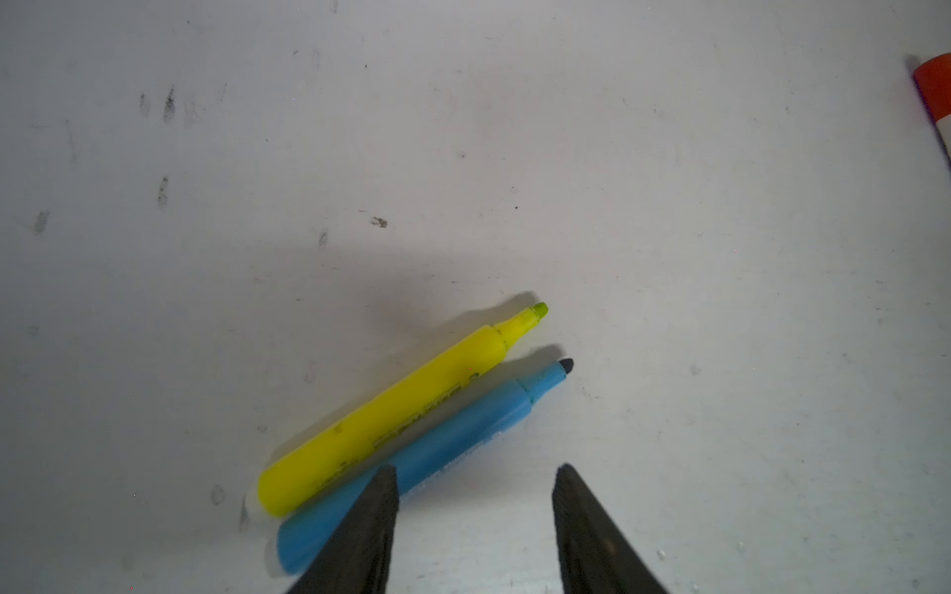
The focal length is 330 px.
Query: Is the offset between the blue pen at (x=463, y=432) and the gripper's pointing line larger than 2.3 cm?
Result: no
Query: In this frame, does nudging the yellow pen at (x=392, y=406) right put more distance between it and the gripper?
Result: no
